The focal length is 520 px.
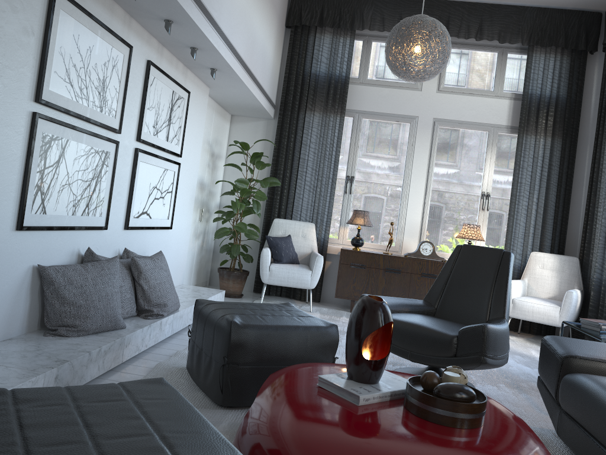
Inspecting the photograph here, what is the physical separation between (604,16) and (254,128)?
3.81m

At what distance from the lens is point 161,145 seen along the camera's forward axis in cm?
369

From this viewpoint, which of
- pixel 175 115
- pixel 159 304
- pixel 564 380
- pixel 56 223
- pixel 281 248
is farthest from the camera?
pixel 281 248

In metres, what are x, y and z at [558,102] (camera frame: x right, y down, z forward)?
(2.59, -1.05, 5.30)

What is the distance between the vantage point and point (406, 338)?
2832mm

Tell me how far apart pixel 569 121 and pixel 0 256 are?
517 cm

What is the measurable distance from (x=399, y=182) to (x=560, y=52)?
81.4 inches

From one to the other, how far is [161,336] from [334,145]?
3055 mm

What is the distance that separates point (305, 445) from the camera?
135 cm

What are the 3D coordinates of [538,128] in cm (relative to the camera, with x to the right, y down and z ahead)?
(238, -79, 529)

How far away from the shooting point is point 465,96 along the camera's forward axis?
18.1 ft

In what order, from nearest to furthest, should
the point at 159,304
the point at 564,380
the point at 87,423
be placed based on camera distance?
the point at 87,423, the point at 564,380, the point at 159,304

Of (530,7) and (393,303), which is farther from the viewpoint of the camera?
(530,7)

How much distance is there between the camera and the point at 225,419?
2123mm

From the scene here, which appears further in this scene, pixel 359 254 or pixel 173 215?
pixel 359 254

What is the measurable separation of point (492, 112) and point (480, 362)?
3595mm

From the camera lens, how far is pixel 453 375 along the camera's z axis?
5.28ft

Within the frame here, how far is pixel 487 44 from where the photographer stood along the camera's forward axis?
18.1 feet

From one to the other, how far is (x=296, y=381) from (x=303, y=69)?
4.38 meters

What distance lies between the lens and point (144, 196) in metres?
3.51

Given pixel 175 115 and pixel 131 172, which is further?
pixel 175 115

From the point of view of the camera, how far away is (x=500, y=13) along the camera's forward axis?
17.6 feet

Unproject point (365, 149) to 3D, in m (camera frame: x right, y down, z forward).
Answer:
(0.67, -0.61, 5.64)
